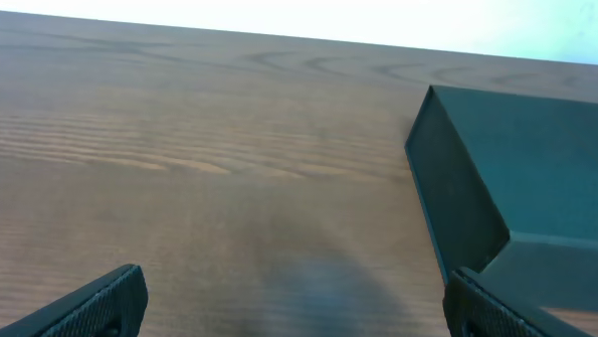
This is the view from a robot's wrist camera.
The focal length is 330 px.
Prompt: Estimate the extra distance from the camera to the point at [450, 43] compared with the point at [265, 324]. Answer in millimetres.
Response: roughly 396 mm

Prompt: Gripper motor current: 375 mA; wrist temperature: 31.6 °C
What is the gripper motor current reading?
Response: The gripper motor current is 375 mA.

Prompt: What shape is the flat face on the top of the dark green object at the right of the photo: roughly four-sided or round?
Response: It is roughly four-sided.

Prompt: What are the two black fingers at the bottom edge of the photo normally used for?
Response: They are normally used for gripping and holding objects.

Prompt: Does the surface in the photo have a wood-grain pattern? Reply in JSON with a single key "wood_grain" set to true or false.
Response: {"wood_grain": true}

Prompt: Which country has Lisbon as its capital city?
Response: Lisbon is the capital of Portugal.

